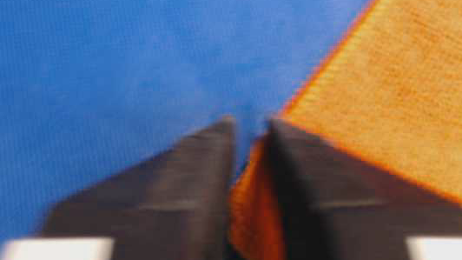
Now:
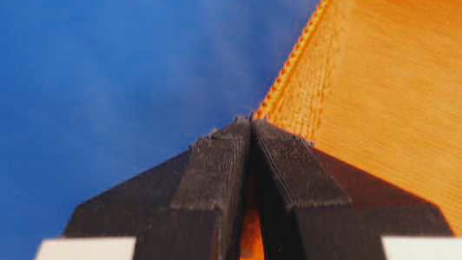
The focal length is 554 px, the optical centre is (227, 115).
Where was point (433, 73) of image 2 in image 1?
out of view
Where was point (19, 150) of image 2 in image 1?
[81, 161]
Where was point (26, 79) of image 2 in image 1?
[99, 66]
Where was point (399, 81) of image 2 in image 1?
out of view
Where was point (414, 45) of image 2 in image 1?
out of view
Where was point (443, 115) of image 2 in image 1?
out of view
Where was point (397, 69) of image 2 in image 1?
out of view
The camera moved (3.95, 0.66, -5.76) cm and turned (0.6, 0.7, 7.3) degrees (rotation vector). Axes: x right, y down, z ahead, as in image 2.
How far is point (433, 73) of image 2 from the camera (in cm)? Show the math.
Same point in image 1: out of view, so can't triangulate
Estimated depth ≈ 21.8 cm
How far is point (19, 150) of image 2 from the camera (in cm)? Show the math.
Same point in image 1: (81, 161)
Lens distortion: small
With the camera's turn undone = (81, 161) rotated by (-0.6, -0.7, -7.3) degrees = (81, 186)
Parallax in x = 81 − 19 = 62 px
Pixels from centre = 81 − 227 = -146 px
Depth = (focal length × move right − pixels from centre × move ahead) / parallax = (554 × 3.95 − (-146) × (-5.76)) / 62 = (2188.3 − 840.96) / 62 = 1347.34 / 62 = 21.7 cm
